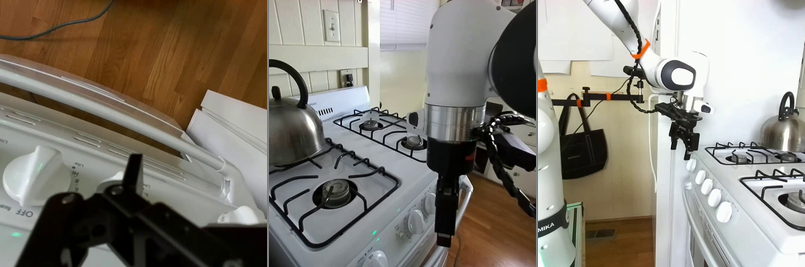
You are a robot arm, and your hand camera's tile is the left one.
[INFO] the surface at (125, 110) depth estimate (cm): 68.9
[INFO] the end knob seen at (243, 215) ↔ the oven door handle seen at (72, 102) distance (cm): 22.2
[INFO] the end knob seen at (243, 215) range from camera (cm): 26.9
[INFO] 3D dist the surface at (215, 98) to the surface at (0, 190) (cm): 86.2
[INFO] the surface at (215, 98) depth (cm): 96.8
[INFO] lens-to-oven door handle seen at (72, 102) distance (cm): 31.5
